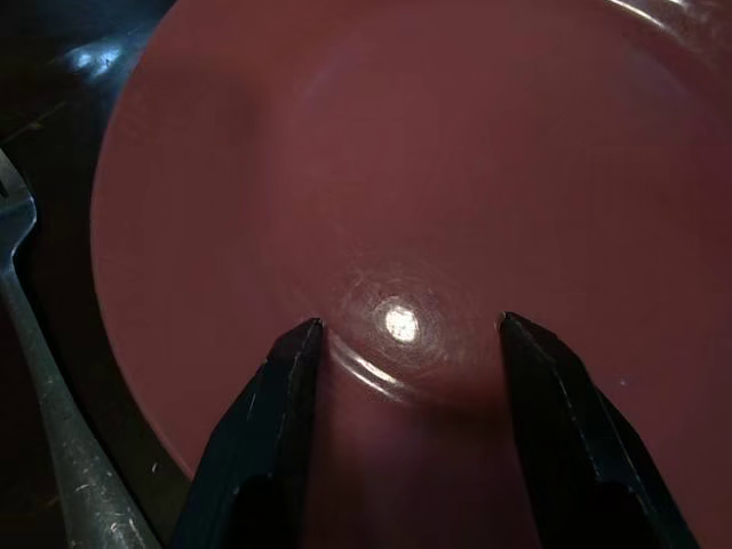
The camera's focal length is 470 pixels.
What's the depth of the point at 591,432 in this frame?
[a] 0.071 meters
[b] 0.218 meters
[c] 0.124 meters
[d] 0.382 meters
a
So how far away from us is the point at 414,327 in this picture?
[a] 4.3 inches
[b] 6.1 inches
a
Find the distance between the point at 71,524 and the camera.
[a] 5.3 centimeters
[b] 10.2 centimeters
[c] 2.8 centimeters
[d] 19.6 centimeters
b
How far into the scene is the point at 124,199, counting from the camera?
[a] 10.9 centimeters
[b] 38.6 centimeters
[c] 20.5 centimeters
a
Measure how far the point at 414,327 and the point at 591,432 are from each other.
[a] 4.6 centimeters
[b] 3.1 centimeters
a
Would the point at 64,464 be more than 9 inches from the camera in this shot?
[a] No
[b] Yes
a
